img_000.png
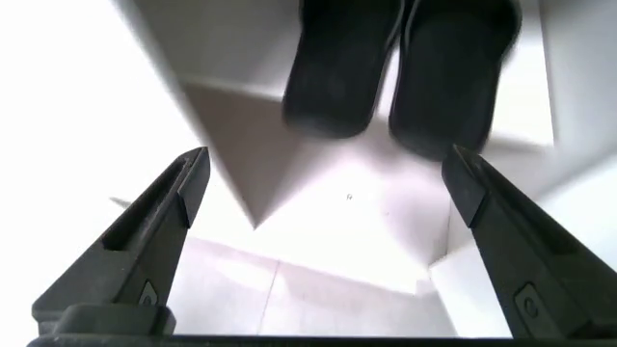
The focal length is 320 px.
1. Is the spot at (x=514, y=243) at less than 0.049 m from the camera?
no
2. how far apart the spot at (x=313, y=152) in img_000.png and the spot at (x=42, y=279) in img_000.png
0.460 m
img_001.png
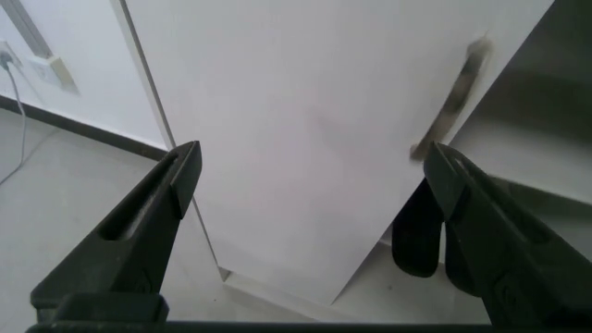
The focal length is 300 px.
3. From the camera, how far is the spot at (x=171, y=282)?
0.668 m
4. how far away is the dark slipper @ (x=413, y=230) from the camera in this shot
0.416 m
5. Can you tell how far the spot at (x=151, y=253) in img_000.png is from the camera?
0.077 m
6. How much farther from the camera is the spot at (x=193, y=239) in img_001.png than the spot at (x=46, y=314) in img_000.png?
0.659 m
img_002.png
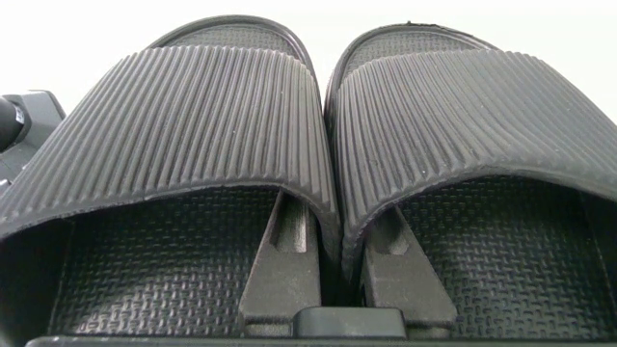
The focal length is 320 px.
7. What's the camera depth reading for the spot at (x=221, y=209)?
0.102 m
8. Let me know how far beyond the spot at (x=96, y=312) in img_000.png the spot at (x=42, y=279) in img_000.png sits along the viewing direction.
0.421 m
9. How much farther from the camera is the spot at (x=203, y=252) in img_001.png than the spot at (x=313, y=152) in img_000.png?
0.302 m
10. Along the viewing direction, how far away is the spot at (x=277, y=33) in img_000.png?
0.269 m
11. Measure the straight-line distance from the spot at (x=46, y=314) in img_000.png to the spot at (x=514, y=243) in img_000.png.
0.109 m
